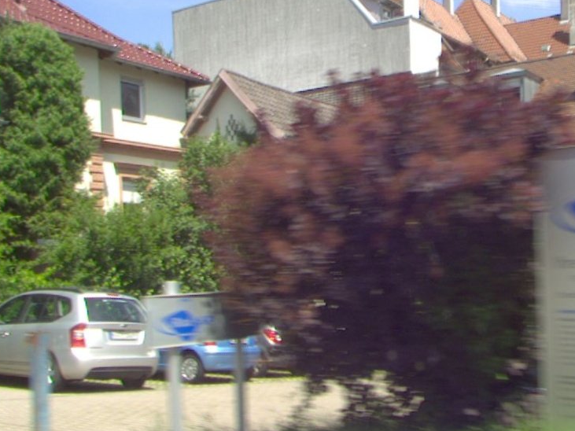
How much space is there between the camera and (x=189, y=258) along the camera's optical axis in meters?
20.2

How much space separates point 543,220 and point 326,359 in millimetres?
1582

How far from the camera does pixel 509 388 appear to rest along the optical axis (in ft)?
19.2

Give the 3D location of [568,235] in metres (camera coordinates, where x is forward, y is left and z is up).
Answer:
(4.42, -1.66, -0.11)

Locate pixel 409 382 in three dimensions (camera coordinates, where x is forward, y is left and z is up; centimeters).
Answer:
(530, -86, -113)

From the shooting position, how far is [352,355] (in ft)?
16.6

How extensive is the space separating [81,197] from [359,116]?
1576 cm

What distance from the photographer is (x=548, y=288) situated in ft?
14.9

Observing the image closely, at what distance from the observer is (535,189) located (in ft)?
13.4

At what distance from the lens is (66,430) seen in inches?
315

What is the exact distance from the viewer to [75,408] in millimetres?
9960

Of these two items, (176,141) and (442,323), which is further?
(176,141)

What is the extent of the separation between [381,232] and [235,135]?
847 inches

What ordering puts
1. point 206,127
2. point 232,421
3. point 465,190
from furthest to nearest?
point 206,127
point 232,421
point 465,190

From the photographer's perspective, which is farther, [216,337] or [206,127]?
[206,127]

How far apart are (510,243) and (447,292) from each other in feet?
1.78

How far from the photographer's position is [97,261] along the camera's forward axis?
707 inches

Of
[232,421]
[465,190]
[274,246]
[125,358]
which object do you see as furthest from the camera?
[125,358]

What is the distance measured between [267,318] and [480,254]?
1414mm

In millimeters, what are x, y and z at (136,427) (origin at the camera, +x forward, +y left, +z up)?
(8337, 1601, -2189)

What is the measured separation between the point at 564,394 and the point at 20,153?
657 inches

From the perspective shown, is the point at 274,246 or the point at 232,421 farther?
the point at 232,421

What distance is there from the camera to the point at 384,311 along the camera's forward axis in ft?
16.1
